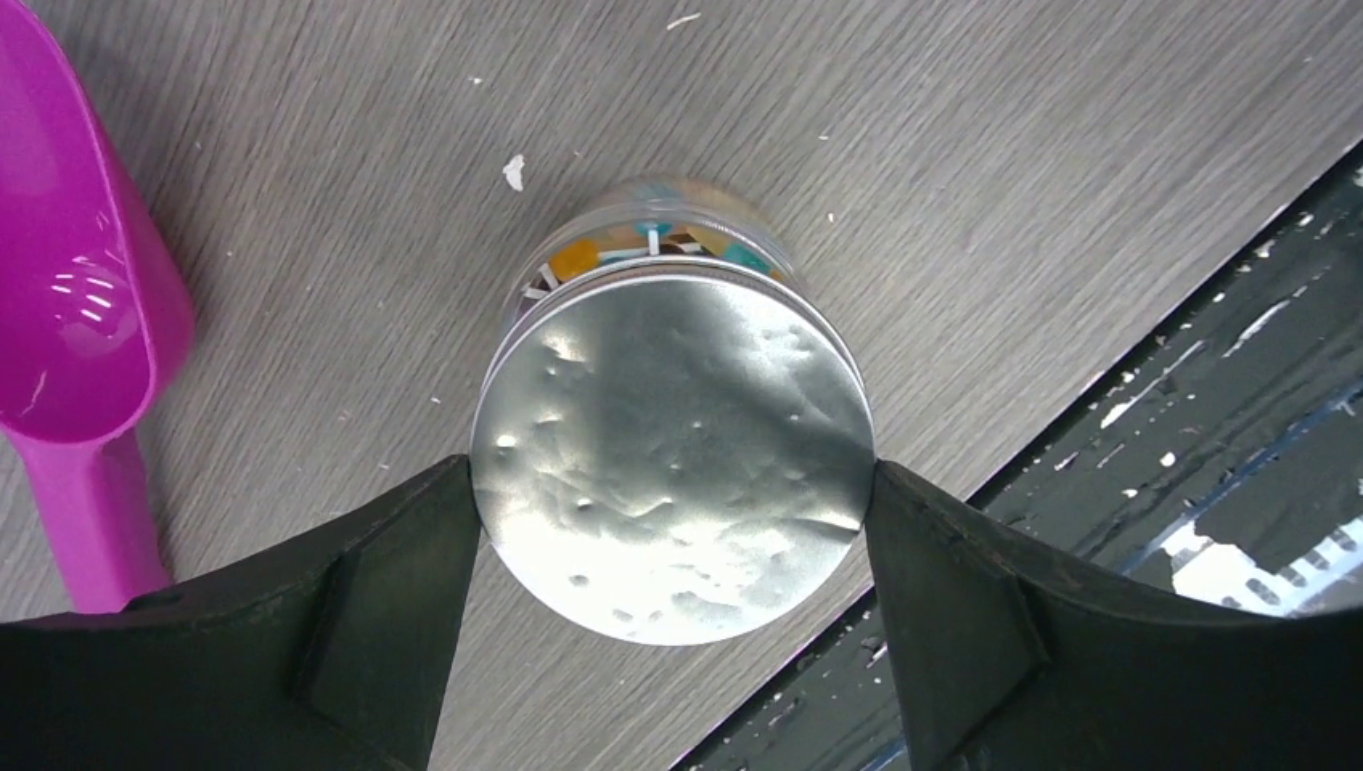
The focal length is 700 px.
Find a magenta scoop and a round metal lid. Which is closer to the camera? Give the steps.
Magenta scoop: at (97, 314), depth ≈ 21.1 cm
Round metal lid: at (674, 453), depth ≈ 13.7 cm
Comparison: 13.7 < 21.1
Closer to the camera: round metal lid
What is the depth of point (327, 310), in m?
0.228
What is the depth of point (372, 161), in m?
0.209
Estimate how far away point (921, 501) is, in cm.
11.4
